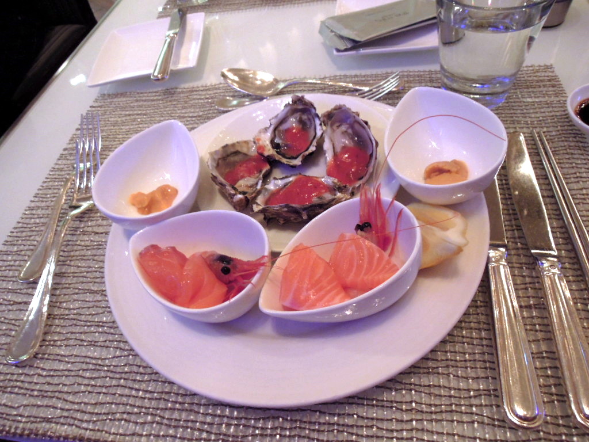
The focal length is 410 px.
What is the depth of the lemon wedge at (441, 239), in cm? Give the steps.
Edge pixels: (422, 203), (422, 269)
Physical span across the line of sight ≈ 4.3 cm
Apparent span = 269 − 203 = 66 px
Distance = focal length × physical span ÷ apparent span = 410 × 4.3 ÷ 66 = 26.7 cm
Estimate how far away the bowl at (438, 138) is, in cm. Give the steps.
Edge pixels: (384, 144), (507, 144)
Physical span across the line of sight ≈ 9.0 cm
Apparent span = 507 − 384 = 123 px
Distance = focal length × physical span ÷ apparent span = 410 × 9.0 ÷ 123 = 30.0 cm
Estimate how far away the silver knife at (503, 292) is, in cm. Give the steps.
Edge pixels: (484, 191), (533, 428)
Physical span across the line of sight ≈ 16.6 cm
Apparent span = √((533 − 484)² + (428 − 191)²) = 242 px
Distance = focal length × physical span ÷ apparent span = 410 × 16.6 ÷ 242 = 28.1 cm
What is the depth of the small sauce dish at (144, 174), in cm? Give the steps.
Edge pixels: (145, 129), (145, 227)
Physical span across the line of sight ≈ 7.7 cm
Apparent span = 227 − 129 = 98 px
Distance = focal length × physical span ÷ apparent span = 410 × 7.7 ÷ 98 = 32.2 cm
